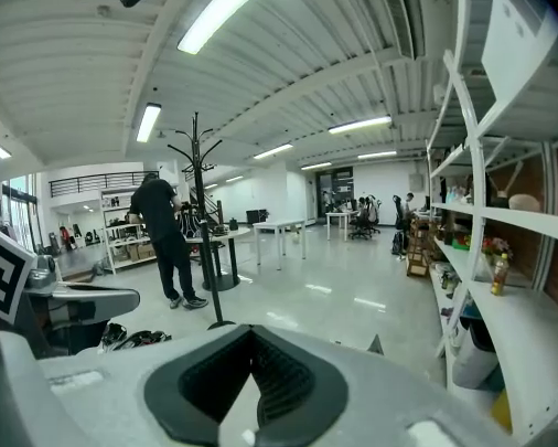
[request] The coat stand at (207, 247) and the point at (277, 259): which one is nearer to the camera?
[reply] The coat stand at (207, 247).
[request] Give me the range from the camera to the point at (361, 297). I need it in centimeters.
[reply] 171.0 centimeters.
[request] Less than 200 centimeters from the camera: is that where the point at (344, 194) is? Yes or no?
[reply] No.
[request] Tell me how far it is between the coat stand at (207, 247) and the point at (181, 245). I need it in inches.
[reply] 23.9 inches.
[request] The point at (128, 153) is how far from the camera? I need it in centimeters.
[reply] 285.0 centimeters.
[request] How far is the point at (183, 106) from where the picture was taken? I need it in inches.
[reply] 86.9 inches.
